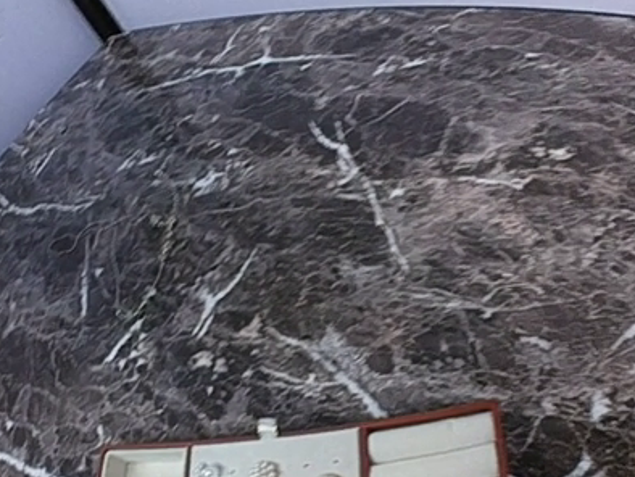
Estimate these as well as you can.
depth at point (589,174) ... 30.8 cm.
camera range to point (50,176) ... 54.5 cm.
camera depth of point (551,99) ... 35.6 cm.
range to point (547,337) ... 25.8 cm.
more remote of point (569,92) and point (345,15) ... Point (345,15).
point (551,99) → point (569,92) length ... 1.5 cm.
